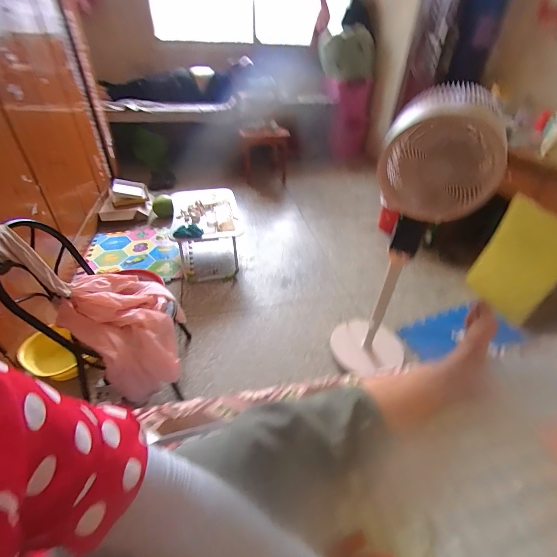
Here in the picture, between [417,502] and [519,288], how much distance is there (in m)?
1.358

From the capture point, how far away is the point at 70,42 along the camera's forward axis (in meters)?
1.489

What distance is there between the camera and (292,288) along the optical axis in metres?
1.560

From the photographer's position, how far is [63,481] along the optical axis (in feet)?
0.642

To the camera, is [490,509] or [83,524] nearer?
[83,524]

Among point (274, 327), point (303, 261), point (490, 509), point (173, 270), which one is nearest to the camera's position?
point (490, 509)

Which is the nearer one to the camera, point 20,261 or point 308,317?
point 20,261

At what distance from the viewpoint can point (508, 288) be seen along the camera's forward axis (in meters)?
1.448

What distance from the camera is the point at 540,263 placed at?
1355 millimetres

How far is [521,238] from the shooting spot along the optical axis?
4.591 feet

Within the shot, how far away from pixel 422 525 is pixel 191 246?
1.542 metres

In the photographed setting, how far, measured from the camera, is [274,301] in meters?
1.480

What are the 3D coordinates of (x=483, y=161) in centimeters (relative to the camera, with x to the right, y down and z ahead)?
(42.5, -24.2, 62.4)

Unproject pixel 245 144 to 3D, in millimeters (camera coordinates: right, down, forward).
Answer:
(-304, -1214, 2726)

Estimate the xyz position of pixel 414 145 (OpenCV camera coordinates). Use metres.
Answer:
(0.308, -0.300, 0.679)

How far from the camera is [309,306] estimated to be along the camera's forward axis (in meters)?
1.446

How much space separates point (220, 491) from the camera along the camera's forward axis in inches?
13.36

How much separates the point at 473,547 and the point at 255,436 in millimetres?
350

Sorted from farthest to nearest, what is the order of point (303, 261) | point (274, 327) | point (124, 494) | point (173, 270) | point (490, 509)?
point (303, 261)
point (173, 270)
point (274, 327)
point (490, 509)
point (124, 494)

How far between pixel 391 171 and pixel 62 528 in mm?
802

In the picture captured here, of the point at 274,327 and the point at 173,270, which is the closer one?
the point at 274,327

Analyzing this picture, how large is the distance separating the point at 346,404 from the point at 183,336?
97.9cm

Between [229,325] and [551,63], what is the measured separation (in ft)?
6.522
